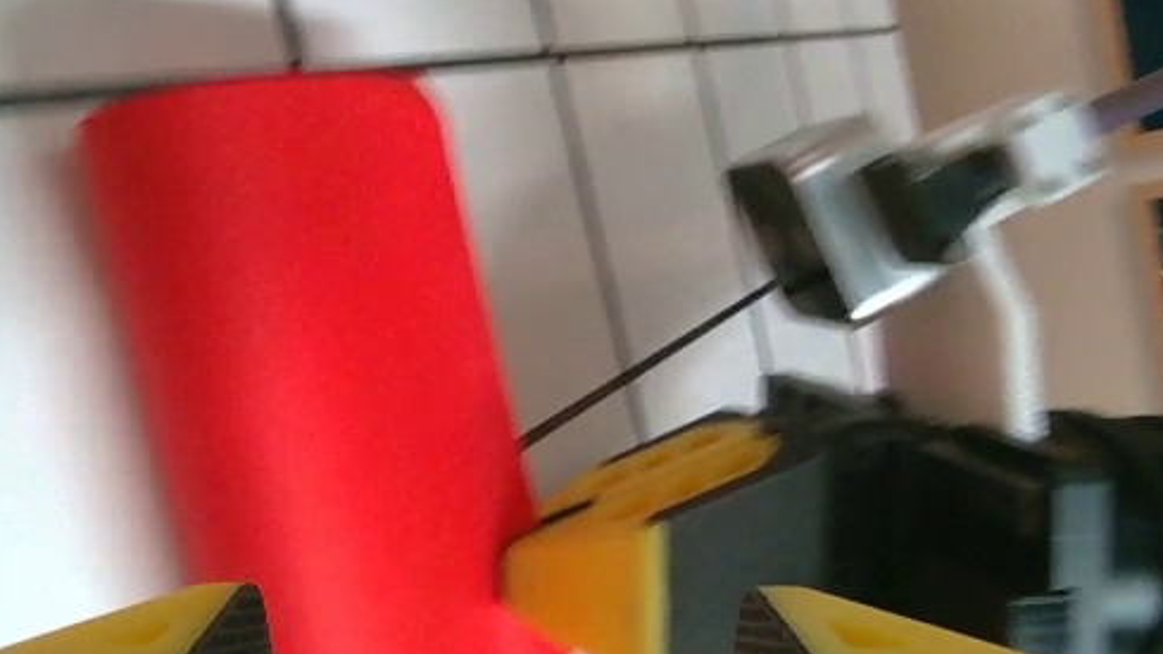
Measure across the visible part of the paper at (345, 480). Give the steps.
True size ≈ 7.3 cm
Endpoints: (175, 521), (518, 439)
Apparent size = √((518 − 175)² + (521 − 439)²) = 353 px
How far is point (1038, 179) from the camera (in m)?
0.184
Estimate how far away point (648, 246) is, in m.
0.311
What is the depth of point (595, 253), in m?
0.286
